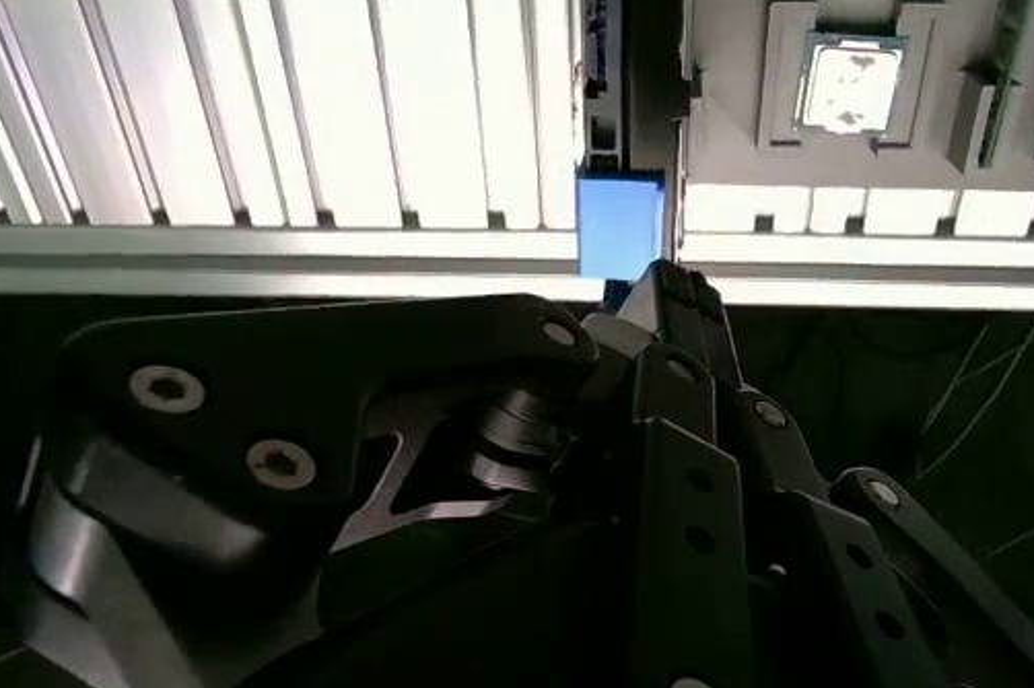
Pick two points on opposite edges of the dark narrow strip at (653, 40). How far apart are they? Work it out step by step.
Actual span ≈ 1.2 cm
Edges: (622, 41), (680, 40)
Apparent span = √((680 - 622)² + (41 - 40)²) = 58 px
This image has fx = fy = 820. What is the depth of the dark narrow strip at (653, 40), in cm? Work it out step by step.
Depth = focal length · actual span / apparent span = 820 · 1.2 / 58 = 17.0 cm
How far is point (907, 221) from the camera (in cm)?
35.8
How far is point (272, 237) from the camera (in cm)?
38.0
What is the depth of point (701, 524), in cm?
8.8
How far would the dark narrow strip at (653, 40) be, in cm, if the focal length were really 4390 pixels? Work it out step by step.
Depth = focal length · actual span / apparent span = 4390 · 1.2 / 58 = 90.8 cm
